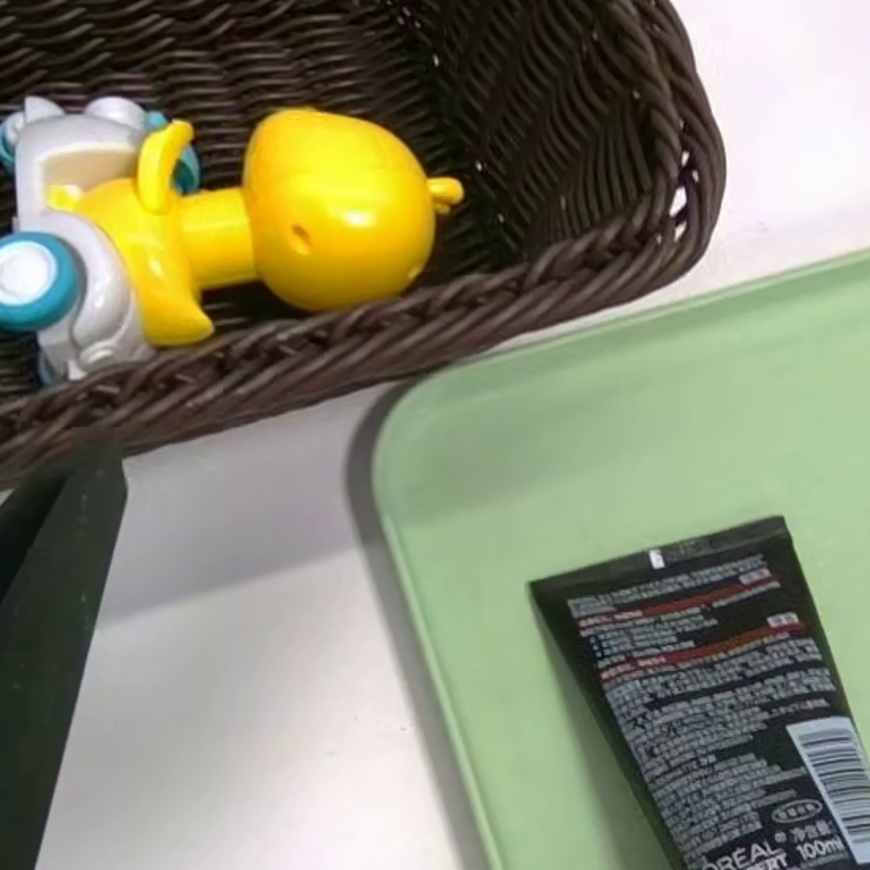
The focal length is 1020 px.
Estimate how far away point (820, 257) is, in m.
0.34
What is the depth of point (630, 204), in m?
0.23
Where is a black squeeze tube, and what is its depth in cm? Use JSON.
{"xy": [682, 622], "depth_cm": 28.1}
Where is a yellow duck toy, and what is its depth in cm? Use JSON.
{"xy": [317, 231], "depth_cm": 26.5}
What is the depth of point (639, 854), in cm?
27.3
